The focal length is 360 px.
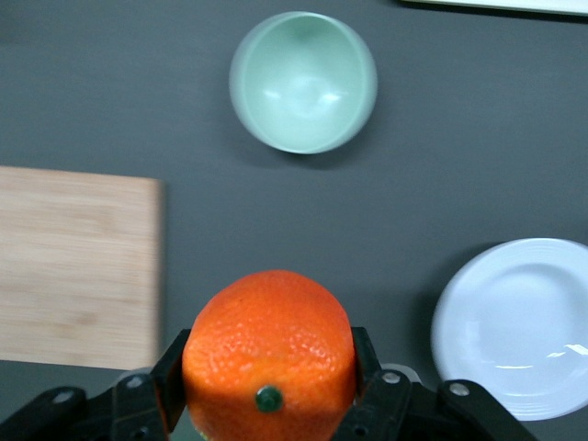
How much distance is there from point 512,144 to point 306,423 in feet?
1.32

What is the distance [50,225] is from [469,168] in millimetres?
495

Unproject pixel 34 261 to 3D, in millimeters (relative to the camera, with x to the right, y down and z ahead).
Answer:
(-314, 44, 422)

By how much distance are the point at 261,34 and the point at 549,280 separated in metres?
0.42

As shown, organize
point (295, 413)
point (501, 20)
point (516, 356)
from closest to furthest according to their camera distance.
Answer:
1. point (295, 413)
2. point (501, 20)
3. point (516, 356)

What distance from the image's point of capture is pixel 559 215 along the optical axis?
41.6 cm

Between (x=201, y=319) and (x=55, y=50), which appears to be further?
(x=55, y=50)

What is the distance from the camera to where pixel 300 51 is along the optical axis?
0.38m

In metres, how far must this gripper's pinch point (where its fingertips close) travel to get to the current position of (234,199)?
0.28

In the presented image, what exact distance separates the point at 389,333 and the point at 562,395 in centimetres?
21.5

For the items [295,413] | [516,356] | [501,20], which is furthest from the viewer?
[516,356]

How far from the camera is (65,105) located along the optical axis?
41.0 cm

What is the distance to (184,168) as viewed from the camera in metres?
0.42

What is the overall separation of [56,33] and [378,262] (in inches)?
17.85

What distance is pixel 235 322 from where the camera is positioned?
135mm

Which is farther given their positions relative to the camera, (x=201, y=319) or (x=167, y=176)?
(x=167, y=176)

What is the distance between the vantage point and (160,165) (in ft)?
1.37

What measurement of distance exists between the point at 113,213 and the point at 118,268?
0.216 feet

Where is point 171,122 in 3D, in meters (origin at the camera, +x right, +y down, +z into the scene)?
(-0.145, -0.118, 0.411)

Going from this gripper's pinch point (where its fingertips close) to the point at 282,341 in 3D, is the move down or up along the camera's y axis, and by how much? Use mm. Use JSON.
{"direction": "up", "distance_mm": 19}

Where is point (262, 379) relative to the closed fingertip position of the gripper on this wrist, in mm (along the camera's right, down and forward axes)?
(-2, -7, -37)

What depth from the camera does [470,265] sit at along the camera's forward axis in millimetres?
398

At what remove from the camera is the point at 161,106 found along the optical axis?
1.340 feet

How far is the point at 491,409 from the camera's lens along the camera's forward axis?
0.10 meters

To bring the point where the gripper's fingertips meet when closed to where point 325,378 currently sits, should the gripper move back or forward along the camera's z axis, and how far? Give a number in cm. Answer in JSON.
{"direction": "back", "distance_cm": 3.3}

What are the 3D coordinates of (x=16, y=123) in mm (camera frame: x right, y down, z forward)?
(-328, -118, 414)
